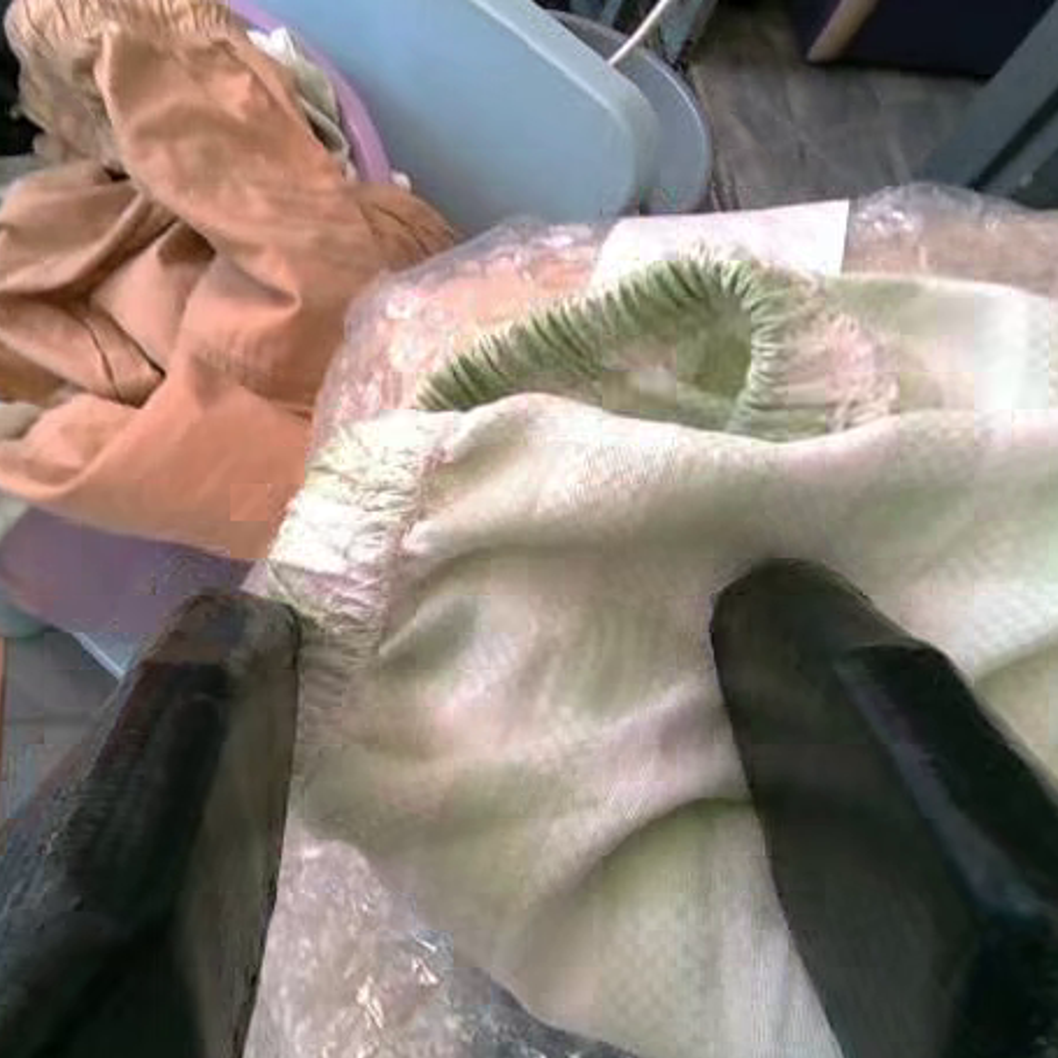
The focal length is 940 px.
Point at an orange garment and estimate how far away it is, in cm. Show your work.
Position in the image: (166, 303)
Endpoints: (10, 491), (270, 61)
Span in the image = √((270 − 10)² + (491 − 61)²) = 502 px
Actual span ≈ 20.5 cm
Depth = focal length × actual span ÷ span in the image = 940 × 20.5 ÷ 502 = 38.4 cm
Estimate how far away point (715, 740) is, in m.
0.10
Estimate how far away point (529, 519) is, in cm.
9.6
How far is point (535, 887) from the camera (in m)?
0.10
